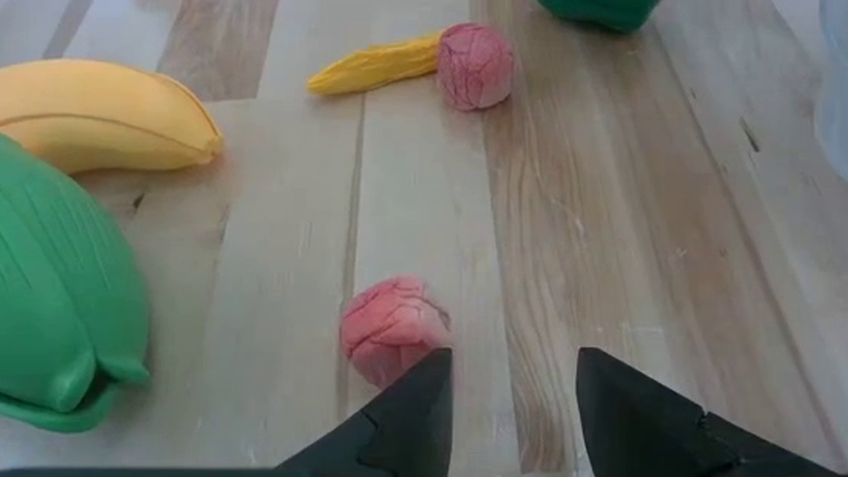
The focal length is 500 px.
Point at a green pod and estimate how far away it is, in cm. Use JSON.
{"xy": [60, 352], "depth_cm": 11.1}
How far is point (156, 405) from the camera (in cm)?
13.4
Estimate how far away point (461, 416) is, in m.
0.131
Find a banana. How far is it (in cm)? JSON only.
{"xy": [94, 115], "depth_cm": 15.5}
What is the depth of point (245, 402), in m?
0.134
